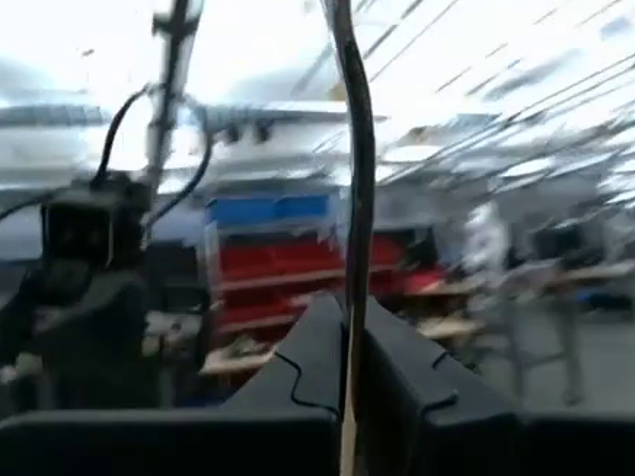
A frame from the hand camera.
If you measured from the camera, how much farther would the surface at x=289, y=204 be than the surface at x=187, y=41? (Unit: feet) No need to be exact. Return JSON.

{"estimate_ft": 6}

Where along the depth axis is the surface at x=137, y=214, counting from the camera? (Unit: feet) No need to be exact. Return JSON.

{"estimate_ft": 1}

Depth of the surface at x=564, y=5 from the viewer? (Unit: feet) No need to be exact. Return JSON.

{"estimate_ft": 12}

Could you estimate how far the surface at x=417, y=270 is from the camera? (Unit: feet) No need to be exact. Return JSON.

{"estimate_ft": 16}

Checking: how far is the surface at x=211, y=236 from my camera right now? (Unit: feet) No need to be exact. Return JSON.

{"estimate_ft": 13}

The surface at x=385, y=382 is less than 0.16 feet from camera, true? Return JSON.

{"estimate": false}

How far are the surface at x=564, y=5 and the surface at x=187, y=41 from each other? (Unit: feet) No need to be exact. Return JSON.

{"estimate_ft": 10}

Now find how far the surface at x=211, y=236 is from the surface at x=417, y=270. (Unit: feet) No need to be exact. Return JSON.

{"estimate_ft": 7}

